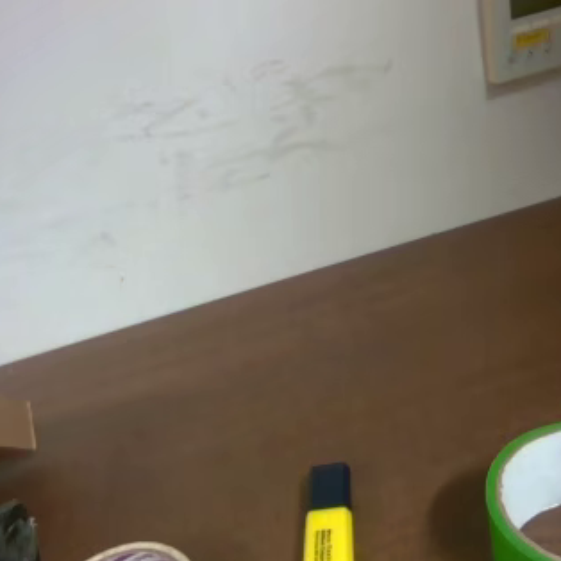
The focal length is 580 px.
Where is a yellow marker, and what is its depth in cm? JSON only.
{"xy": [329, 538], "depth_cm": 29.2}
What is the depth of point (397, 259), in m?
0.613
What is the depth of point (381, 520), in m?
0.315
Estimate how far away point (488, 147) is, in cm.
62.6
